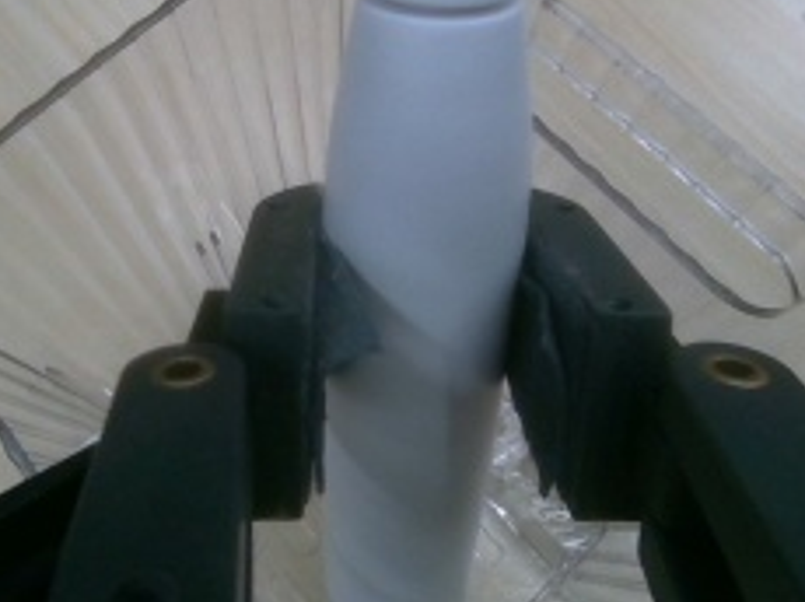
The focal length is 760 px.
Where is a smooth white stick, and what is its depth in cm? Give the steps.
Position in the image: (428, 152)
Edge pixels: (327, 196), (526, 196)
Size in the image = 526 - 327 = 199 px
Physical size ~ 2.3 cm
Distance = focal length * physical size / size in the image = 760 * 2.3 / 199 = 8.8 cm
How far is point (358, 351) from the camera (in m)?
0.091
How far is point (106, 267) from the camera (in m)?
0.204
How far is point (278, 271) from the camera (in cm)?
8.1
